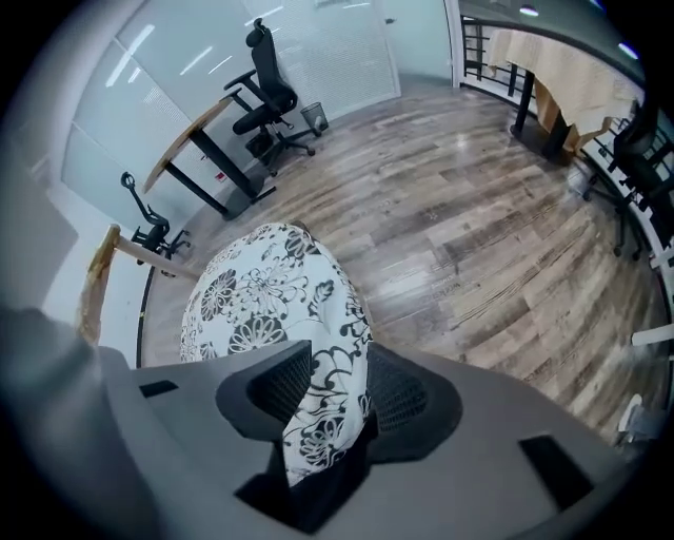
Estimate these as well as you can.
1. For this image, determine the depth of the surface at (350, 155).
Maybe 103.6 cm.
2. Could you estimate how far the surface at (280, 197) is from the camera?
Roughly 110.9 cm.
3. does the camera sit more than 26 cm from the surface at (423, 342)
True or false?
true
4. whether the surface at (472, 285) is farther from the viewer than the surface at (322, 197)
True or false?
false
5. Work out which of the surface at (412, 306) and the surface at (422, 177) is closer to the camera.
The surface at (412, 306) is nearer.
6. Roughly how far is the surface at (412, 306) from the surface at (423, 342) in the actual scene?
Around 13.3 cm.
